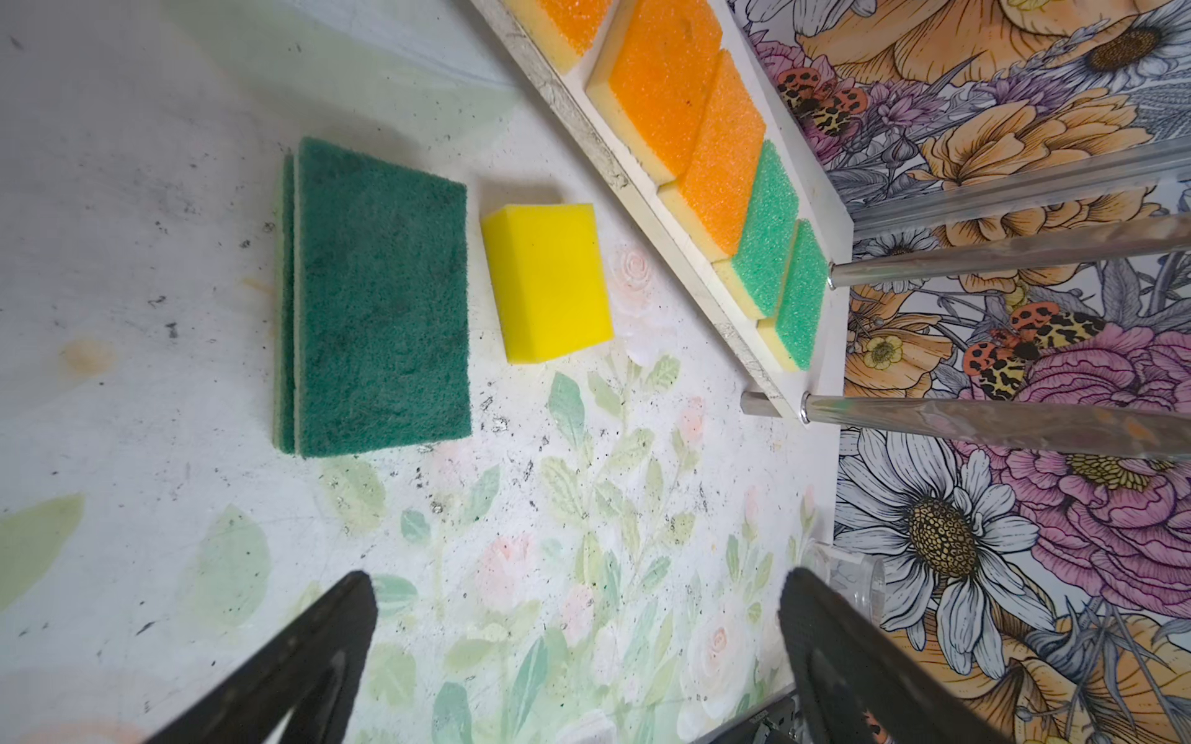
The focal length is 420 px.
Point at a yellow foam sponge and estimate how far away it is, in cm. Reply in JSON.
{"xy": [539, 241], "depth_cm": 24.6}
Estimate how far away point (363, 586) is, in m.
0.092
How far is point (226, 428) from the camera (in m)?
0.172
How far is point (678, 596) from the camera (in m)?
0.388
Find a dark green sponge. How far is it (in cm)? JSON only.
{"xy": [378, 225], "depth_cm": 17.4}
